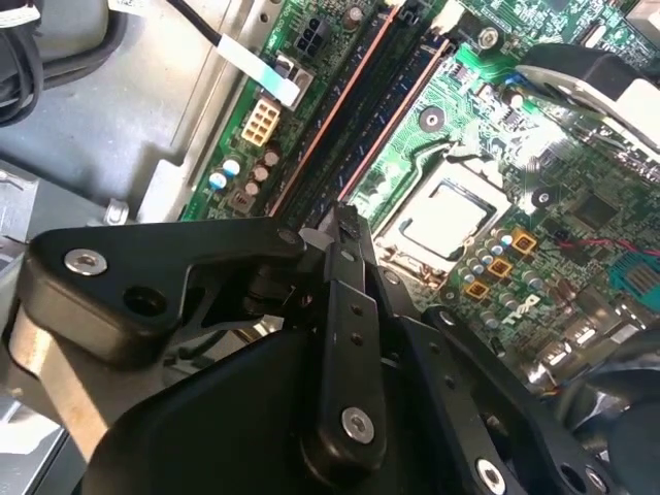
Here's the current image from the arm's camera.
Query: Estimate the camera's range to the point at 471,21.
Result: About 15.3 centimeters.
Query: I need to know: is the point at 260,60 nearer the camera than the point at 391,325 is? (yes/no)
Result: No.
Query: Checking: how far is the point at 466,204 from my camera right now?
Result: About 20.7 centimeters.
